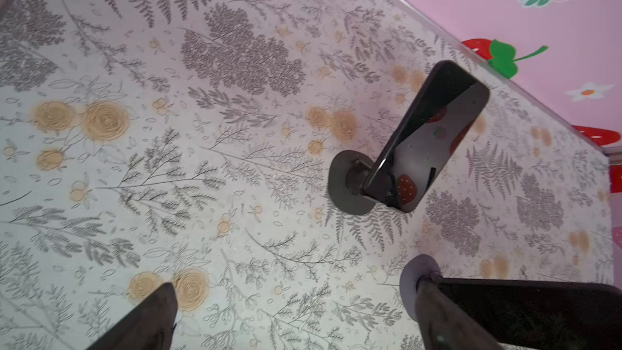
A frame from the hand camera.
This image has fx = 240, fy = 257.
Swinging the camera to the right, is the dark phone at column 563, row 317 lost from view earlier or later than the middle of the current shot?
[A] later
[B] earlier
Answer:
A
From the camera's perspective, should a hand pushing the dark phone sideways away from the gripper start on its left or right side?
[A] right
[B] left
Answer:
B
